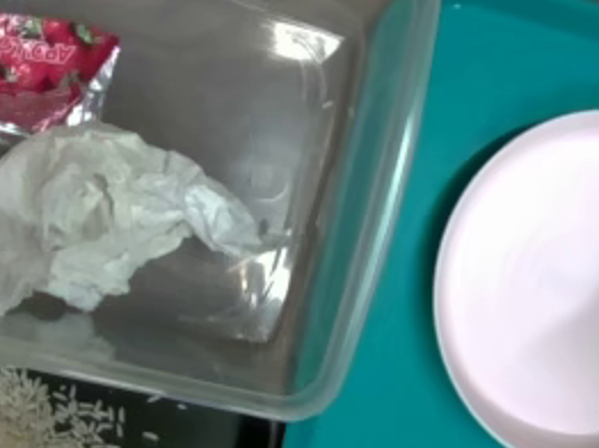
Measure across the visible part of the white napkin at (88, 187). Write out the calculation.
Real size: about 7.8 cm
Opposite edges: (68, 128), (125, 290)
Size in the image = sqrt((125 - 68)^2 + (290 - 128)^2) = 172 px
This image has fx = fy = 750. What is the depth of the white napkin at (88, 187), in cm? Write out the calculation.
Depth = focal length * real size / size in the image = 750 * 7.8 / 172 = 34.0 cm
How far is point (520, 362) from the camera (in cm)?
39.0
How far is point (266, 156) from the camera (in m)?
0.369
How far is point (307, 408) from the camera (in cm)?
27.1
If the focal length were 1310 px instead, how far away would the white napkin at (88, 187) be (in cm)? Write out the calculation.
Depth = focal length * real size / size in the image = 1310 * 7.8 / 172 = 59.4 cm
